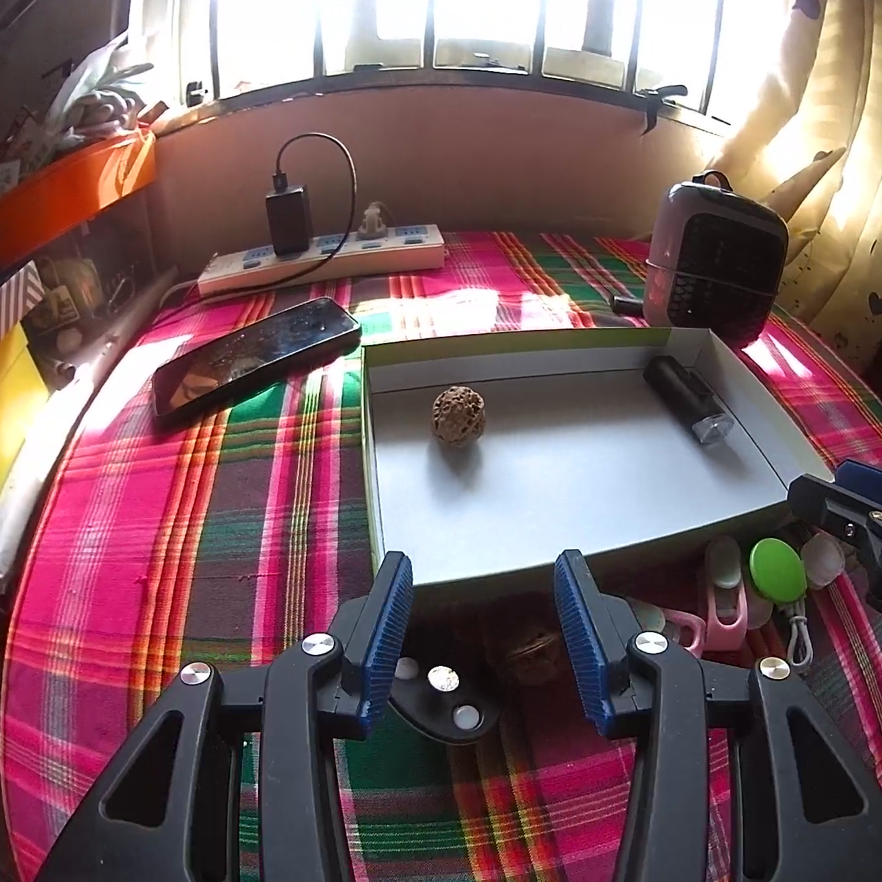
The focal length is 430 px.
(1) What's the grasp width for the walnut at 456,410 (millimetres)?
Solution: Roughly 26 mm.
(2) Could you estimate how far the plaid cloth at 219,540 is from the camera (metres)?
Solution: Roughly 0.175 m.
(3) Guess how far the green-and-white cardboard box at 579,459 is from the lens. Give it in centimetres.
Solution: Roughly 22.0 cm.
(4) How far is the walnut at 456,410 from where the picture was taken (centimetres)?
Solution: Roughly 20.2 cm.
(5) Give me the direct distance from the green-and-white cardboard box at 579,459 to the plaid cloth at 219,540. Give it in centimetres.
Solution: Roughly 18.8 cm.
